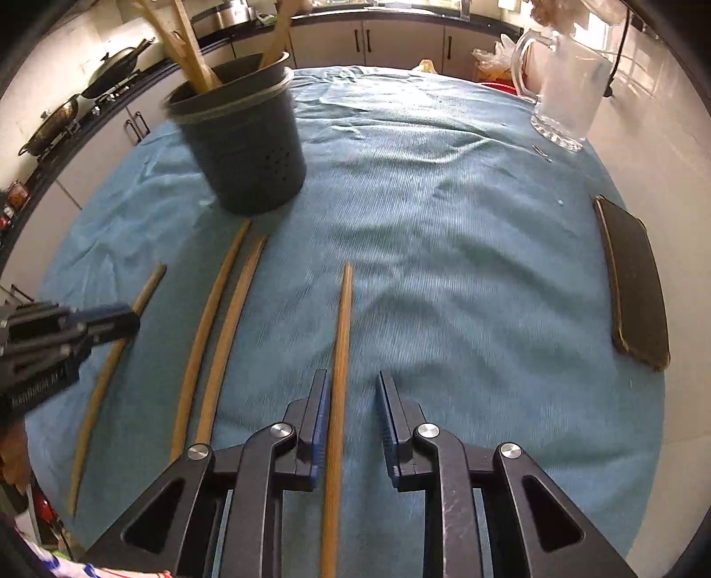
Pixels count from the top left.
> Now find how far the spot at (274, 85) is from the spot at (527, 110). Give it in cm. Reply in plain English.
The direct distance between the spot at (527, 110) and the spot at (274, 85) works out to 37 cm.
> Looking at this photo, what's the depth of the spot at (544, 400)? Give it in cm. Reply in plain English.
The spot at (544, 400) lies at roughly 12 cm from the camera.
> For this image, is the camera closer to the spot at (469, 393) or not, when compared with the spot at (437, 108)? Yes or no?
Yes.
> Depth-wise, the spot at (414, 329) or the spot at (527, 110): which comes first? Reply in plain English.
Of the spot at (527, 110) and the spot at (414, 329), the one nearer the lens is the spot at (414, 329).
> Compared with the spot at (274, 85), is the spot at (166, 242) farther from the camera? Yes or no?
Yes.
